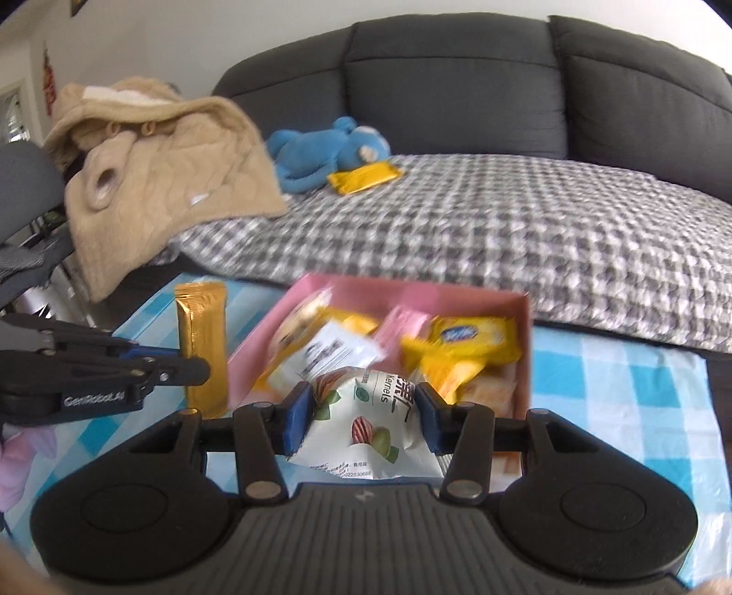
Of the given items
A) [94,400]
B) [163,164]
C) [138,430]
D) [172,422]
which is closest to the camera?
[172,422]

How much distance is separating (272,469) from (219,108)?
3.277 ft

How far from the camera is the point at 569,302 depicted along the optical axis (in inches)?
12.24

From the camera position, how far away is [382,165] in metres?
0.613

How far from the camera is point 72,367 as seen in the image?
0.107m

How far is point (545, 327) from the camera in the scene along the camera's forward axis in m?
0.330

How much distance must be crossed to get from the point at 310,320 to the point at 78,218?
2.498ft

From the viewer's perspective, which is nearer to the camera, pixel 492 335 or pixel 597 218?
pixel 492 335

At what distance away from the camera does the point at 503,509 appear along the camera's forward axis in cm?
4.8

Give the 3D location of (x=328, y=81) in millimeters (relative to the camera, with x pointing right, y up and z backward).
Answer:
(-98, 652, -804)

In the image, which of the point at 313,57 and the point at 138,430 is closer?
the point at 138,430

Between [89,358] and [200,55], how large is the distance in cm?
152.7

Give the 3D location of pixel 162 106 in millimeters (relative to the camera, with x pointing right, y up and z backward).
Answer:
(-559, 570, -701)

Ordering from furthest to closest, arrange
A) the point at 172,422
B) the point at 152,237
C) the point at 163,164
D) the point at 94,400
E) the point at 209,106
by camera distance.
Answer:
the point at 209,106, the point at 163,164, the point at 152,237, the point at 94,400, the point at 172,422

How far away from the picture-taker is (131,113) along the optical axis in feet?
2.137

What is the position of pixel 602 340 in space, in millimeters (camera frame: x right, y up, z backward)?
(256, -32, -299)

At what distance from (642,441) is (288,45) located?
131.1 cm

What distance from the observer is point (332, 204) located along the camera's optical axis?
53.2cm

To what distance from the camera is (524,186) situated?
1.617ft

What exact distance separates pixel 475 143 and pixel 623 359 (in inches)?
24.28

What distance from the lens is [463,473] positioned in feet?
0.201

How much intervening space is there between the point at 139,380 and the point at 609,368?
0.373 meters

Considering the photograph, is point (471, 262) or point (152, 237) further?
point (152, 237)
